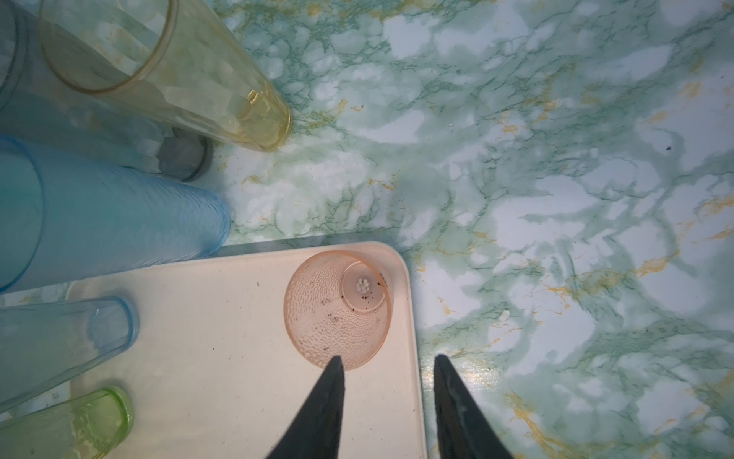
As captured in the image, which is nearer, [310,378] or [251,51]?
[310,378]

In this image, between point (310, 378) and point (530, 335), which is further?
point (310, 378)

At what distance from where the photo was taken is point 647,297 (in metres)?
0.22

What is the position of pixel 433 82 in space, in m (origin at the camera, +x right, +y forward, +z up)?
(0.044, 0.247, 0.127)

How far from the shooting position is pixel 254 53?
0.903ft

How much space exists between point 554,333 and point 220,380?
1.072 feet

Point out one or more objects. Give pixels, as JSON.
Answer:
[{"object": "pink glass", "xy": [337, 314]}]

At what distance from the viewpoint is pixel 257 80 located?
0.20m

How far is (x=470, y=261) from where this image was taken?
9.31 inches

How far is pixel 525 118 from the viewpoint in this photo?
0.23m

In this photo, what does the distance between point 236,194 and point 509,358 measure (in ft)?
1.01

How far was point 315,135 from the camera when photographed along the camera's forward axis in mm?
262

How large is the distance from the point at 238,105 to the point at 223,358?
0.766ft

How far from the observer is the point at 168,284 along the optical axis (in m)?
0.28

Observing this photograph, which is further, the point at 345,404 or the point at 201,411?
the point at 201,411

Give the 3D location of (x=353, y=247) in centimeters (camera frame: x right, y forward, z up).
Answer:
(-3.2, 24.5, -2.2)

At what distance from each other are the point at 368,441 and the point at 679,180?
1.143 feet

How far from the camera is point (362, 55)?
258 mm
